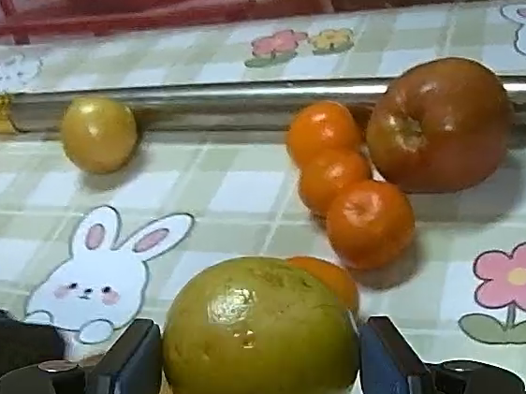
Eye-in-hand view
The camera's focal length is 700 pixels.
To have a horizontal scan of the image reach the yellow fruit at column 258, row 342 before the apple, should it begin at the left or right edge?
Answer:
Left.
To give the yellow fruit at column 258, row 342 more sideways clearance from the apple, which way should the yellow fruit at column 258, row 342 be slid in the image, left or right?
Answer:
Left.
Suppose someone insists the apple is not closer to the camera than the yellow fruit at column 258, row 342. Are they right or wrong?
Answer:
Right.
